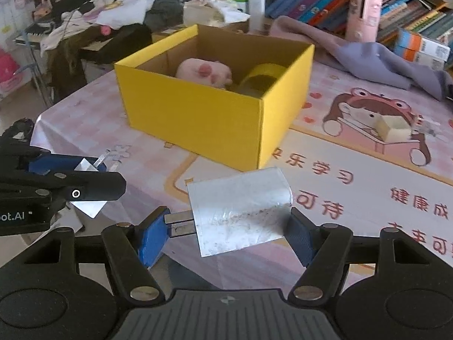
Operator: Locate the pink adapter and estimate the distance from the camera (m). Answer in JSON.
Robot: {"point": null, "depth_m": null}
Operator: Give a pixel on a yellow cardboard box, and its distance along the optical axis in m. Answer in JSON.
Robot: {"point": [205, 118], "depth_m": 0.344}
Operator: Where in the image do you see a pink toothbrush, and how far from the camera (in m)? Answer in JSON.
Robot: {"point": null, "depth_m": null}
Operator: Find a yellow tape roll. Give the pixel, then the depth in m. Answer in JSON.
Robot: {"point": [265, 75], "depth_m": 0.419}
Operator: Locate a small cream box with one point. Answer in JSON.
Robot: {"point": [394, 127]}
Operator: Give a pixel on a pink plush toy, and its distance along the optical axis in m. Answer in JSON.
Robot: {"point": [204, 72], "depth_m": 0.449}
